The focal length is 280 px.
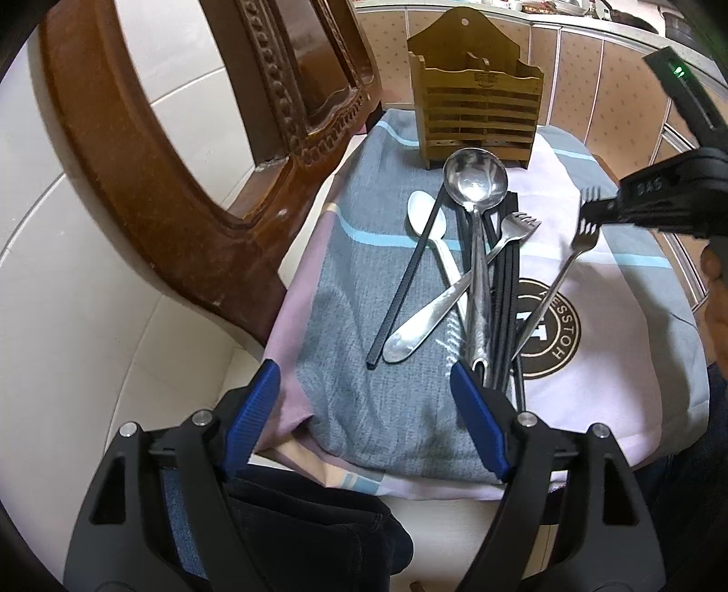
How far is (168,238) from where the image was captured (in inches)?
3.41

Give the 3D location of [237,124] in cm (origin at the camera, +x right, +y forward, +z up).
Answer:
(-31.5, 55.7, 41.0)

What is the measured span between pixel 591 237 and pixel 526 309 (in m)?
0.086

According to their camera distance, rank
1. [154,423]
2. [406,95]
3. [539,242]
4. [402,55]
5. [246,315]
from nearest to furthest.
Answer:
[246,315] < [539,242] < [154,423] < [402,55] < [406,95]

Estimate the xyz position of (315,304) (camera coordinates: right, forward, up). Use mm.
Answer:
(-29, 162, -9)

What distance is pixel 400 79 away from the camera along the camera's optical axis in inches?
54.48

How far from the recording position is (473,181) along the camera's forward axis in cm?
23.8

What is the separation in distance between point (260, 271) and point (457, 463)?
0.502 ft

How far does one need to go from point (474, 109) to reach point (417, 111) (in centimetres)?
7.6

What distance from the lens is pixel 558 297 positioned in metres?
0.178

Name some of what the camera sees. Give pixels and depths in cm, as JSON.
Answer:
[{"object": "small spoon", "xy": [422, 217], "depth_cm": 23.6}, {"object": "big ladle", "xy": [476, 182], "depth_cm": 23.7}, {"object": "wooden holder", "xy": [478, 123], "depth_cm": 25.2}, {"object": "cloth", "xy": [346, 292], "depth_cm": 17.6}]

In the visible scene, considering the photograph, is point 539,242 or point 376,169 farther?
point 376,169

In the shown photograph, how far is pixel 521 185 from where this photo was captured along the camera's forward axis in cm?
26.9

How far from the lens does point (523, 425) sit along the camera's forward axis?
66 mm

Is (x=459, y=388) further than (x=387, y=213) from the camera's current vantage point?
No

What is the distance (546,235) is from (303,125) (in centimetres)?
22.9

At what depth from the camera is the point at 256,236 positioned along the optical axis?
13.4 cm

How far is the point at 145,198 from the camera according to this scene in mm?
74
